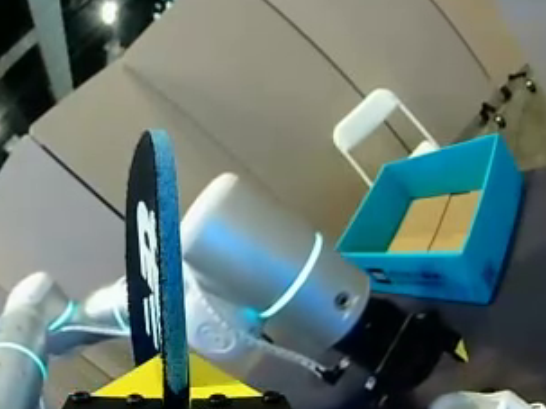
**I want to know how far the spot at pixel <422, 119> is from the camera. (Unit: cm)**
The depth is 226 cm.

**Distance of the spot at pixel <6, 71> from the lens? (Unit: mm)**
4580 mm from the camera.

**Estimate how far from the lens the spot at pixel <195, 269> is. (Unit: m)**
0.34 m or so.

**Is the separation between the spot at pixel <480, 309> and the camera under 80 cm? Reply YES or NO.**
YES.

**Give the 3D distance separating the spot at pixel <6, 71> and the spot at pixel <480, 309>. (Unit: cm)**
Straight line: 639 cm.

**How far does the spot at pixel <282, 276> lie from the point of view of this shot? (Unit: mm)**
Approximately 331 mm.

